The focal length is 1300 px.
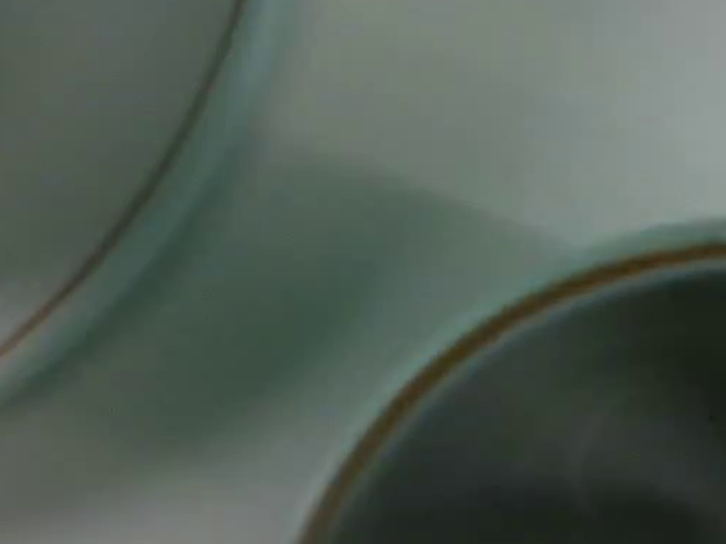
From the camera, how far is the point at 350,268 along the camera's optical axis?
0.173 meters

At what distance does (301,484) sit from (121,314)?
0.105ft

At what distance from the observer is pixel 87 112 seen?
16.4 centimetres

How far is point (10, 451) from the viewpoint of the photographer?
0.180m

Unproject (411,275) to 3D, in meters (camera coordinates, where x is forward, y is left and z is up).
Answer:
(0.172, -0.006, 0.000)

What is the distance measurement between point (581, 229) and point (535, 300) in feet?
0.037

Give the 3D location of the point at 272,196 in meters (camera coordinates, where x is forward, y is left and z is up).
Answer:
(0.175, 0.011, 0.010)

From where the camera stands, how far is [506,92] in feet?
0.559

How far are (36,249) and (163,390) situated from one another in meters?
0.023

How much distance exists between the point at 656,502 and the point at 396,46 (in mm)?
68

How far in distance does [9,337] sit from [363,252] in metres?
0.045

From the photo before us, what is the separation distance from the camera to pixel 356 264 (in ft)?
0.569

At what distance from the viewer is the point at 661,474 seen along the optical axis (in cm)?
16.3

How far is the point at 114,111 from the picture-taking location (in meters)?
0.166

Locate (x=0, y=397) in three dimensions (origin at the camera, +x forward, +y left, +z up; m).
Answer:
(0.181, 0.046, -0.017)

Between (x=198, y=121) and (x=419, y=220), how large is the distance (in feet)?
0.102

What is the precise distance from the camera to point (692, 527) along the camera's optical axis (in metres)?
0.162

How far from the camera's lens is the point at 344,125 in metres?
0.174
